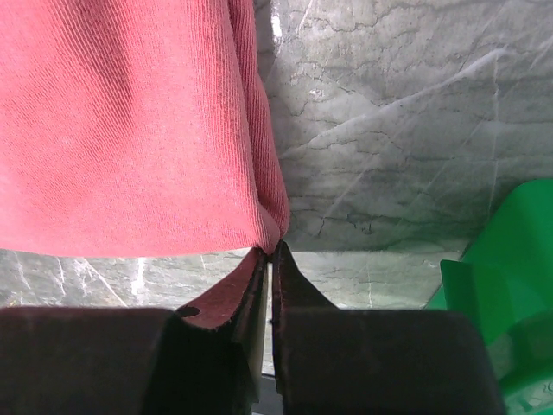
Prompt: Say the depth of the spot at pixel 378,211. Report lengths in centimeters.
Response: 12.6 cm, roughly.

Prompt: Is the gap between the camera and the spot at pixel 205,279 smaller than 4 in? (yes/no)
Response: no

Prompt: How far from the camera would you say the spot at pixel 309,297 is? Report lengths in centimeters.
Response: Depth: 8.5 cm.

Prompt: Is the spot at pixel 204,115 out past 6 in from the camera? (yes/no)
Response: no

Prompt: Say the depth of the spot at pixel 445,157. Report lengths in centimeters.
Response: Depth: 10.4 cm.

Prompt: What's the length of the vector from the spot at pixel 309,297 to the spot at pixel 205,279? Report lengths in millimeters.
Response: It comes to 116 mm.

